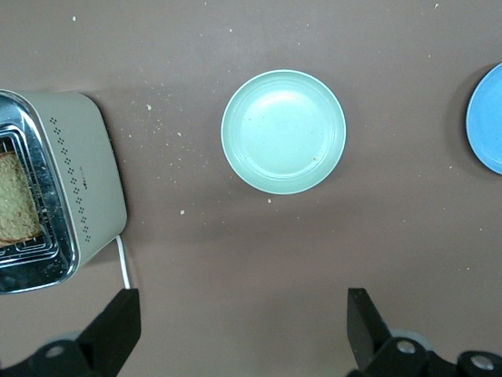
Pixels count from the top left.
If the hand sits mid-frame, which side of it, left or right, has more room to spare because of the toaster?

right

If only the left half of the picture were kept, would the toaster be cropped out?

no

